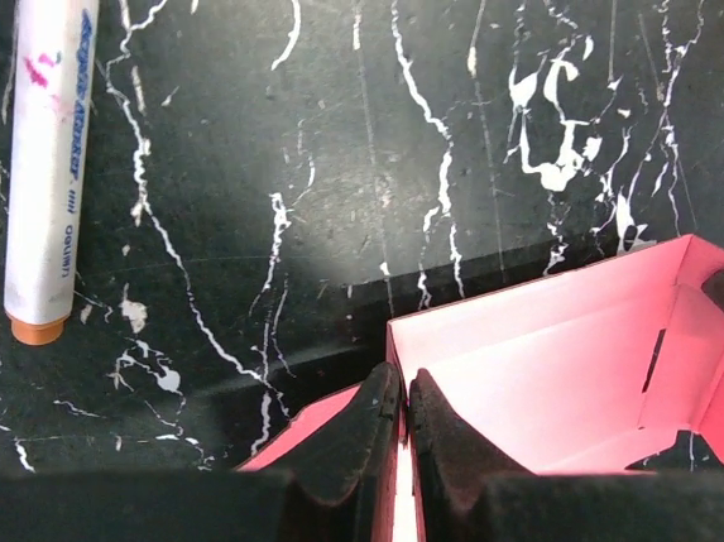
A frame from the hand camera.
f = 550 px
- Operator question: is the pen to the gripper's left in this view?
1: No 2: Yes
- 2
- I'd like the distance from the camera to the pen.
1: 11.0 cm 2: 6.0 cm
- 1
